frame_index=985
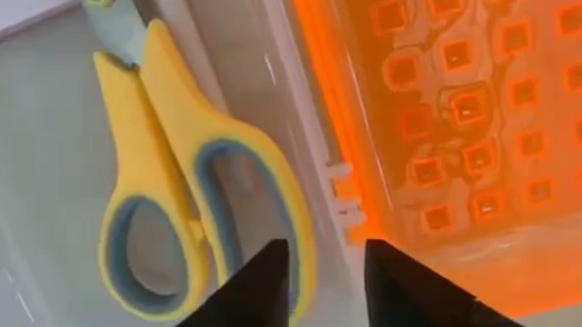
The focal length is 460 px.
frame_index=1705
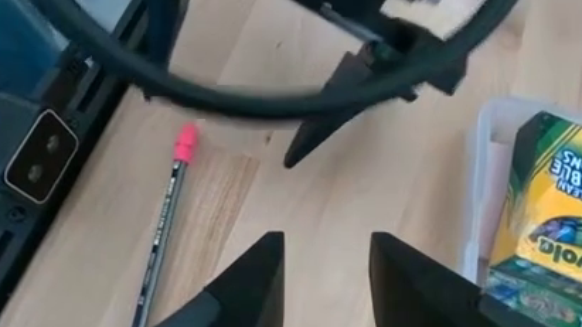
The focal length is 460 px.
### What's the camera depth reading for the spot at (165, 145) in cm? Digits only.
28.5

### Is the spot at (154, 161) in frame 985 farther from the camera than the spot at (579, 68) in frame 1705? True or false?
False

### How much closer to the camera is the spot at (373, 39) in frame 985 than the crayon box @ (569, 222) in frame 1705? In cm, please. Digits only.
10.5

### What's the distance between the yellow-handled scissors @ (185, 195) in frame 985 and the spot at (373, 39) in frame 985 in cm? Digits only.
7.5

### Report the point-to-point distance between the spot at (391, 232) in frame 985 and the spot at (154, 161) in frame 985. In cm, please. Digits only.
8.0

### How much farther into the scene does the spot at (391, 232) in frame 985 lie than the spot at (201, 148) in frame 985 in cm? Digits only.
2.1

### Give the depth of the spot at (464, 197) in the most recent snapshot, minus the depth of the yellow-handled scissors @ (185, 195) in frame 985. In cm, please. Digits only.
15.0

